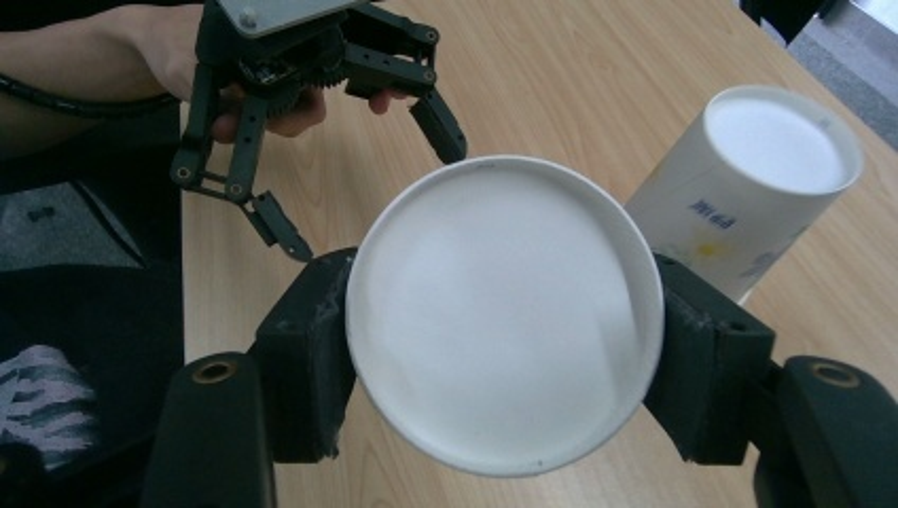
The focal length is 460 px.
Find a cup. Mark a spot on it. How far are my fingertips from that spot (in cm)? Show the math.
Where the fingertips would meet: pixel (484, 280), depth ≈ 11.2 cm
Cup: pixel (761, 164), depth ≈ 15.5 cm
Ahead = object depth - fingertip depth = 15.5 - 11.2 = 4.3 cm
Right of the fingertips ≈ 9.8 cm
Down from the fingertips ≈ -3.7 cm
Straight-line distance = √(ahead² + right² + down²) = √(4.3² + 9.8² + (-3.7)²) = 11.3 cm
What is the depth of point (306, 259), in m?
0.218
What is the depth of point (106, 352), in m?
0.326
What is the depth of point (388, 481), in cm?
25.8
